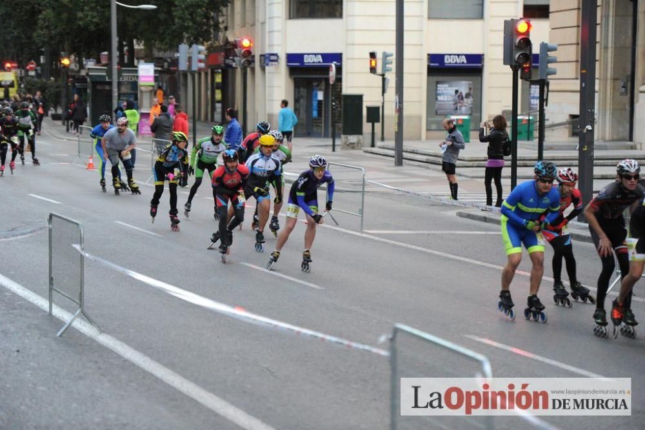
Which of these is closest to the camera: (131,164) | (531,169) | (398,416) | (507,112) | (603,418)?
(398,416)

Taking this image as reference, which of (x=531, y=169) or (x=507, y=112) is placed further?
(x=507, y=112)

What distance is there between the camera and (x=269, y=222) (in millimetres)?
18891

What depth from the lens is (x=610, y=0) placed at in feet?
107

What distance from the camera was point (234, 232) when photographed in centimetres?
1756

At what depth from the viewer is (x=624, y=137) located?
3316cm

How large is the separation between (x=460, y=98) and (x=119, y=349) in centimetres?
3610

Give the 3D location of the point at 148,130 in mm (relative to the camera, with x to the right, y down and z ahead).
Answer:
(-7811, -3782, 46156)

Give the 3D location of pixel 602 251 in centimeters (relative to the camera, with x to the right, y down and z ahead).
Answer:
(281, 37, 1034)

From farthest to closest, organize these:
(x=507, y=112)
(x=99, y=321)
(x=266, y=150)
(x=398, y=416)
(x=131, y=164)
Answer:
1. (x=507, y=112)
2. (x=131, y=164)
3. (x=266, y=150)
4. (x=99, y=321)
5. (x=398, y=416)

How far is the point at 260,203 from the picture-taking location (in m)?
15.2

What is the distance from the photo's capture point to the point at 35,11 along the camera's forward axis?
2537 inches

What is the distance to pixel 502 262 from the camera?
14945 millimetres

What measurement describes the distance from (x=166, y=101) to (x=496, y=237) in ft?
156

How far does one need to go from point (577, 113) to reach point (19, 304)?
85.0 feet

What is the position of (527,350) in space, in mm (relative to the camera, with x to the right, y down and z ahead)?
(1894, 1256, 9500)

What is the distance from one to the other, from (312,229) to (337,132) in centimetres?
3334

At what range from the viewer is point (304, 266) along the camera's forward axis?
13.7m

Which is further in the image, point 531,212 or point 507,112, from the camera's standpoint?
point 507,112

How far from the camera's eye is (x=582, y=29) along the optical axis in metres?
17.8

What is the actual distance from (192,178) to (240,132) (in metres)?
6.21

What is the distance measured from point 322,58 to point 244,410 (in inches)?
1482

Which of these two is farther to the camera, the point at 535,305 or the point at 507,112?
the point at 507,112
